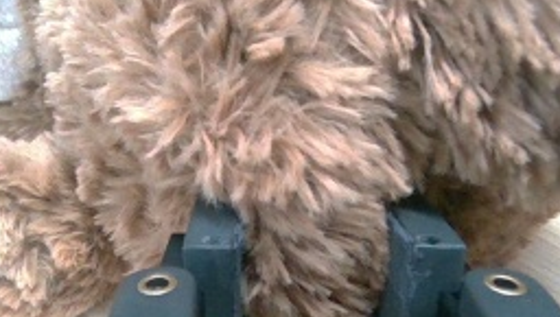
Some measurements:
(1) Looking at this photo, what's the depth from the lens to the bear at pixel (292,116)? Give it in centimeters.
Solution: Approximately 7.6cm.
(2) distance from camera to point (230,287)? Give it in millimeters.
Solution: Approximately 73mm.
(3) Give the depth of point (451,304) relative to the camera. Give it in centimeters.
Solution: Approximately 7.4cm.
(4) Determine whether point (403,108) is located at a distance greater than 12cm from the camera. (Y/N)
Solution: N.
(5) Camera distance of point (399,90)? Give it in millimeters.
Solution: Approximately 77mm.
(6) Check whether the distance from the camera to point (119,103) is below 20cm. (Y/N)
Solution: Y.
